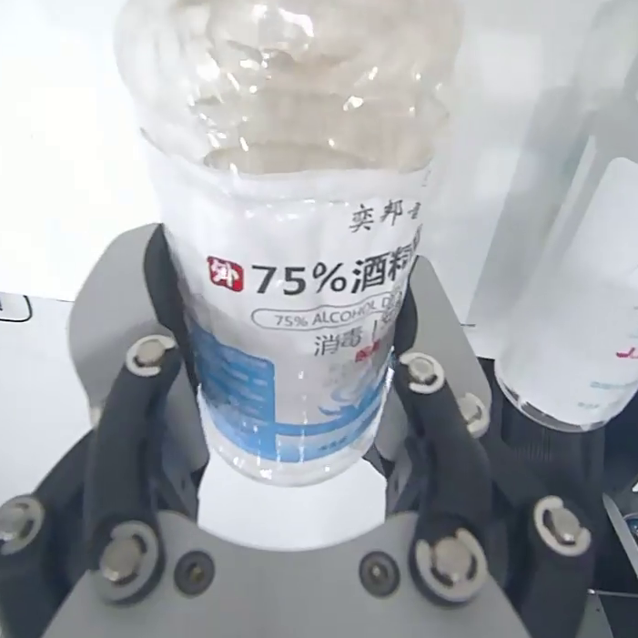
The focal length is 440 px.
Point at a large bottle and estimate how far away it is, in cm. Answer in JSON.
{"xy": [289, 43], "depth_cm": 6.6}
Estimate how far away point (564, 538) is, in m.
0.07
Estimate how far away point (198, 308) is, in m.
0.10
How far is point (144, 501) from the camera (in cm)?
6.6
